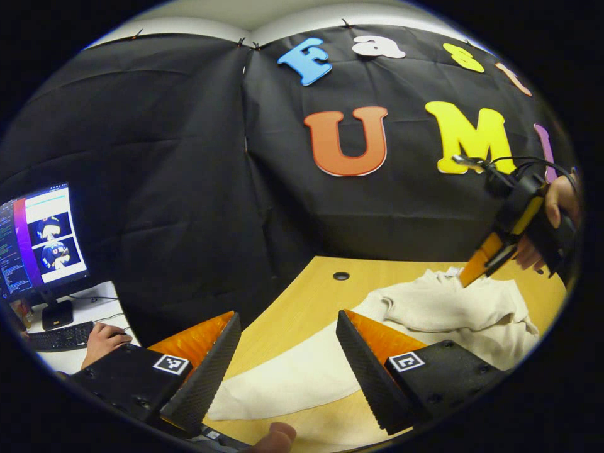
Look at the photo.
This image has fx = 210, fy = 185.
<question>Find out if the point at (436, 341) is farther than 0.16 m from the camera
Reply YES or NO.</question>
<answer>YES</answer>
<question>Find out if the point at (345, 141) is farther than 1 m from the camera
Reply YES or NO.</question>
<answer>NO</answer>
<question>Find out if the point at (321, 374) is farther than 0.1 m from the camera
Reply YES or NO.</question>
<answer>YES</answer>
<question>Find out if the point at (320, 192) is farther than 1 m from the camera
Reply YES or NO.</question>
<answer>NO</answer>
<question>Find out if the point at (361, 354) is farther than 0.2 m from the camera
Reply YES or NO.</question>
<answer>NO</answer>
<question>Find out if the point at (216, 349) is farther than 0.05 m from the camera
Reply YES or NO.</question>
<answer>YES</answer>
